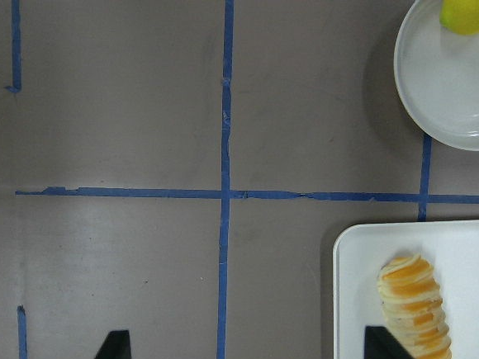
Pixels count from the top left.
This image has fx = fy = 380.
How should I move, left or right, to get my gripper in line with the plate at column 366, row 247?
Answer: Easy: right.
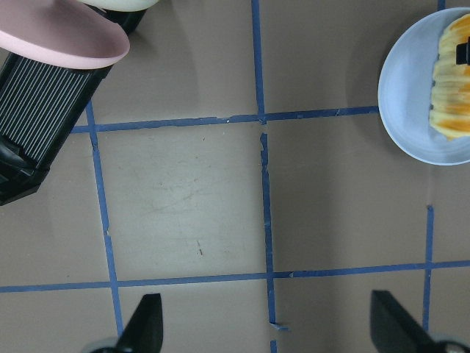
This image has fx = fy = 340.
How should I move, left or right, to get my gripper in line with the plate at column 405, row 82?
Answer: Easy: right.
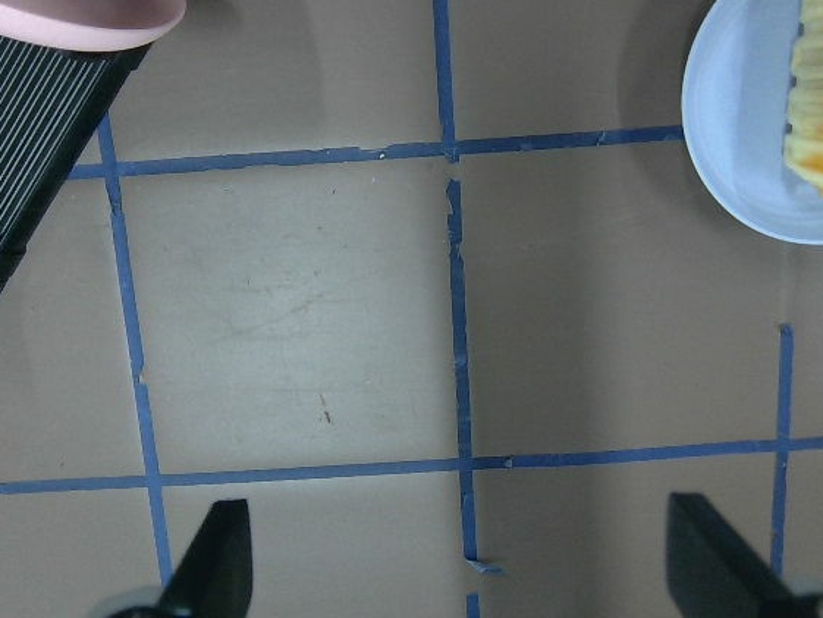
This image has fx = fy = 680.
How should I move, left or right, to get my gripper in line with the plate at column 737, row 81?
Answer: Easy: right.
